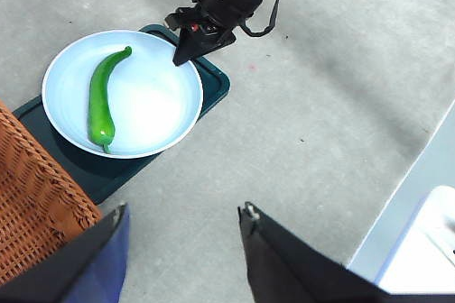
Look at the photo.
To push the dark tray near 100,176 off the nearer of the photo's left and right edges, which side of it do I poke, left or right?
right
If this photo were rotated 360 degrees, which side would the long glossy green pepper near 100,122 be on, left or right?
left
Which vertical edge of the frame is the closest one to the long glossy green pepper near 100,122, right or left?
left
